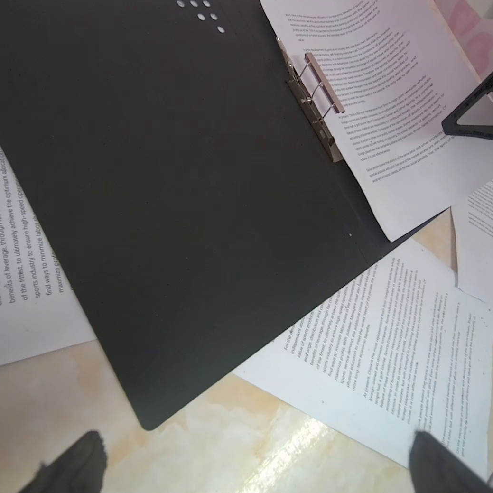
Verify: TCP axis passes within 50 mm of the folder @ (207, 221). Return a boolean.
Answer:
True
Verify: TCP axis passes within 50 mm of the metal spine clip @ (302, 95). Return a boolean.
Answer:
False
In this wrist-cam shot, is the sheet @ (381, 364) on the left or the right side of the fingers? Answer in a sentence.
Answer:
In the photo, the sheet @ (381, 364) is found to the right of the gripper.
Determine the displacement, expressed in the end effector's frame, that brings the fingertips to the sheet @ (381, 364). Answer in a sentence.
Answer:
In the end effector's own frame, reaching the sheet @ (381, 364) takes a move of 117 mm right, 114 mm down and 159 mm forward.
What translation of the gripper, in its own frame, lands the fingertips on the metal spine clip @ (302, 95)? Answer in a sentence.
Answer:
In the tool frame, the offset from the fingertips to the metal spine clip @ (302, 95) is 54 mm right, 89 mm up and 313 mm forward.
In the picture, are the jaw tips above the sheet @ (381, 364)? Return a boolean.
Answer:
False.
